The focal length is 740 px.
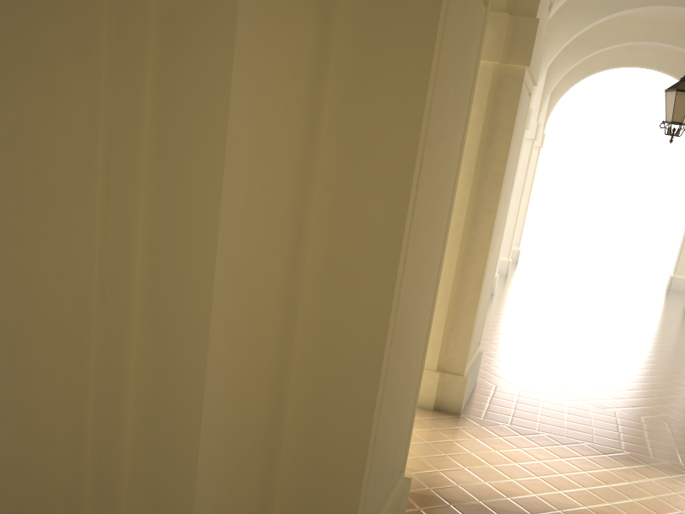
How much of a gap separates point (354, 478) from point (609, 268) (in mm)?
24902

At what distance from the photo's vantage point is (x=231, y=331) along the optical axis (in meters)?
2.88

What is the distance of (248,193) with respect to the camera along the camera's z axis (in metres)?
2.85

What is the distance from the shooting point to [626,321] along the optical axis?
15.8 m

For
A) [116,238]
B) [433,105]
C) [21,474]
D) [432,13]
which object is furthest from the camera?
[433,105]

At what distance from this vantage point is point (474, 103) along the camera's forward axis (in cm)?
766

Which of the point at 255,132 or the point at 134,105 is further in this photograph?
the point at 255,132

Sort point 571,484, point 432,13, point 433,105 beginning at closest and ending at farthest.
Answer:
1. point 432,13
2. point 433,105
3. point 571,484

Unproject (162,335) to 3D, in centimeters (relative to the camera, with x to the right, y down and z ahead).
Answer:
(-67, 29, 276)

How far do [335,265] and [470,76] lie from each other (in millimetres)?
1535

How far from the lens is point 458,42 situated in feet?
12.7

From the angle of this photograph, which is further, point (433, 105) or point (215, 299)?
point (433, 105)

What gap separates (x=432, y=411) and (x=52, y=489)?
5909 mm

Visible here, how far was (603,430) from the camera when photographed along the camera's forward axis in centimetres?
815

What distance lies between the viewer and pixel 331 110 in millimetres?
3529

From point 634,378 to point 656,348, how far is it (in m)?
2.92

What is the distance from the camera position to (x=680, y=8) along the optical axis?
612 inches

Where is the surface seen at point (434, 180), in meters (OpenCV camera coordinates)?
(0.48, -0.39, 3.97)

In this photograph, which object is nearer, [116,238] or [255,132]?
[116,238]

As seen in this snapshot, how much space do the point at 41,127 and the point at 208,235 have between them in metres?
0.65

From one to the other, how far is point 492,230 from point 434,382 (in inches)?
67.4

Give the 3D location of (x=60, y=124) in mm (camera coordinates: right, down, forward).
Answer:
(-835, -382, 2310)

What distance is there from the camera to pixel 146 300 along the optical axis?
276 cm
